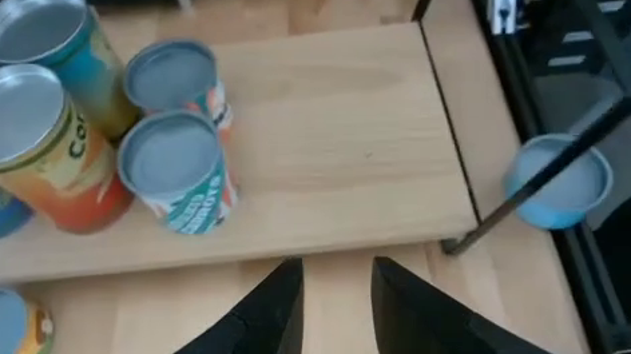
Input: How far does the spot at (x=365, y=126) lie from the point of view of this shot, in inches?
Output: Approximately 13.2 in
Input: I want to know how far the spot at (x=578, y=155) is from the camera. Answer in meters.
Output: Approximately 0.204 m
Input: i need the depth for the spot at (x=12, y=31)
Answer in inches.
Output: Approximately 10.4 in
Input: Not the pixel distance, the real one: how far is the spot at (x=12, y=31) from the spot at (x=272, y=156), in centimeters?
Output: Approximately 18.4 cm
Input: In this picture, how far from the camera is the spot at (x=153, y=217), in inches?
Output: Approximately 11.9 in
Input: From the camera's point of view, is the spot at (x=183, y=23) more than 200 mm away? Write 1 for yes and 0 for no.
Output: 1
